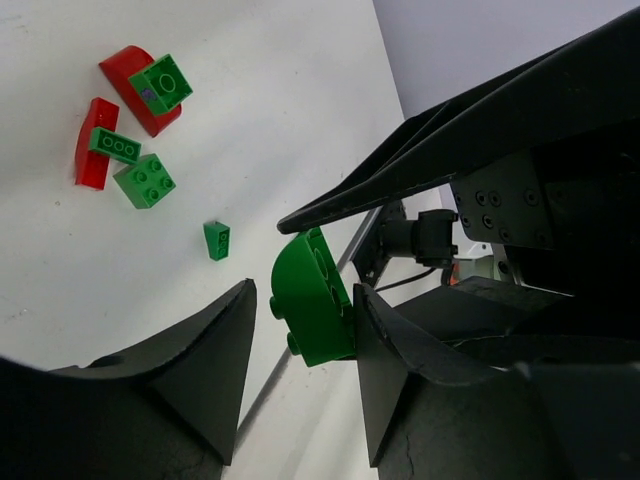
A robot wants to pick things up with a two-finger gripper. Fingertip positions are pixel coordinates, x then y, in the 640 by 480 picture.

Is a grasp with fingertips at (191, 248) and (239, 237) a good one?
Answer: Yes

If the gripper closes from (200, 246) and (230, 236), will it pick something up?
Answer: Yes

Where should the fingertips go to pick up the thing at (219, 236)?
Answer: [[189, 247], [239, 235]]

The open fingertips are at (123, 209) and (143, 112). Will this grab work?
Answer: No

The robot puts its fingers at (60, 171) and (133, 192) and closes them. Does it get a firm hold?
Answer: No

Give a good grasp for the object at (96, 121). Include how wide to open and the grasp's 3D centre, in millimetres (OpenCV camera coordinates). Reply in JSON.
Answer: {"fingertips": [[90, 200], [91, 91]], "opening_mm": 78, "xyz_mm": [-162, -69, 277]}

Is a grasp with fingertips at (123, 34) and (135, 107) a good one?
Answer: No

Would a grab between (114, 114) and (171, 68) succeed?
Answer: Yes

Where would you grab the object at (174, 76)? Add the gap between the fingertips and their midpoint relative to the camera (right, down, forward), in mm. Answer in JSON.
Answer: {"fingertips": [[114, 98], [144, 46]], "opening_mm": 53, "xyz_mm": [-143, -129, 294]}

